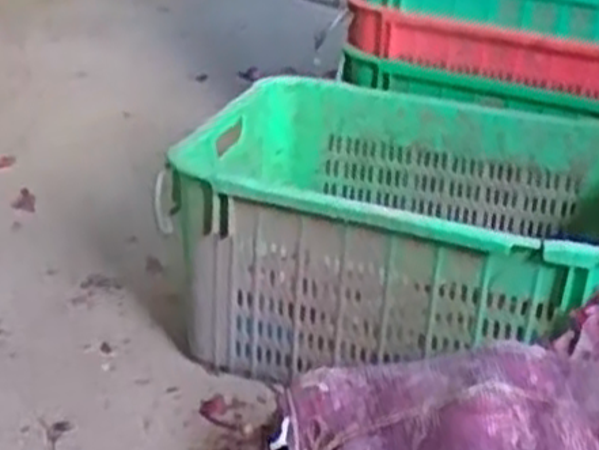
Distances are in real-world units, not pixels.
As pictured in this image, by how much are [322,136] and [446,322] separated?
1.342 ft

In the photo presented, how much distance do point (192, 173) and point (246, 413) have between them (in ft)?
1.03

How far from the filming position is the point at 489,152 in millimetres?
1442

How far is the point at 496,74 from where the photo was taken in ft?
4.93

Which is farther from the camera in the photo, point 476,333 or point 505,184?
point 505,184

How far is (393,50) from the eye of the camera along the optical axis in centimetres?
154.4

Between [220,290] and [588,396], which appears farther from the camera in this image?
[220,290]

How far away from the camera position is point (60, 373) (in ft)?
4.27

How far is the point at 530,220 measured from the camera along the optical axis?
1.43 m

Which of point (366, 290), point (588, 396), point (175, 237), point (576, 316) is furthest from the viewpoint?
point (175, 237)

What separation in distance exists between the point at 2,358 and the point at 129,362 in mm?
178

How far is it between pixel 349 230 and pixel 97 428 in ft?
1.30

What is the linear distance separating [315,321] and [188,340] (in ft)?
0.63

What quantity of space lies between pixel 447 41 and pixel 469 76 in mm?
76

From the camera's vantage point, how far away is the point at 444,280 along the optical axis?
1145mm

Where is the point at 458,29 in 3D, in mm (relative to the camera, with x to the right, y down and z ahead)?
(234, -288, 1517)

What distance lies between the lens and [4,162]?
1.88 meters

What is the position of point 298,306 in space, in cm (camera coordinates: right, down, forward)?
(-0.2, 9.8, 122.7)

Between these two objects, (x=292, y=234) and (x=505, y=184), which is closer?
(x=292, y=234)

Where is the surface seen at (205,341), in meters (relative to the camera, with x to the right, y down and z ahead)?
(-0.120, 0.150, 1.306)

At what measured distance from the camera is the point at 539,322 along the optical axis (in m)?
1.11

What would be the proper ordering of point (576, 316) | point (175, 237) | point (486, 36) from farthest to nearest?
point (486, 36) → point (175, 237) → point (576, 316)

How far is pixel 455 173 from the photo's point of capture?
146.1 centimetres
